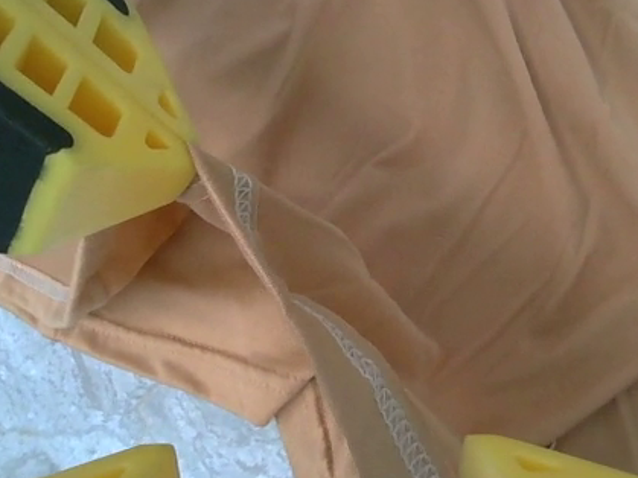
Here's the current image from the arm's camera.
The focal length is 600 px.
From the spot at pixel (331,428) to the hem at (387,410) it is 3.0 in.
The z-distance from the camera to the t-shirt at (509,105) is 8.9 in.
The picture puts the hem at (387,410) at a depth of 5.3 in.
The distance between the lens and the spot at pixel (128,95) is 4.7 in.
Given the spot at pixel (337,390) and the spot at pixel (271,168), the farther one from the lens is the spot at pixel (271,168).
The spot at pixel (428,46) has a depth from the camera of 9.7 in.
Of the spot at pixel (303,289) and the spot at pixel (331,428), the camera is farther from the spot at pixel (331,428).
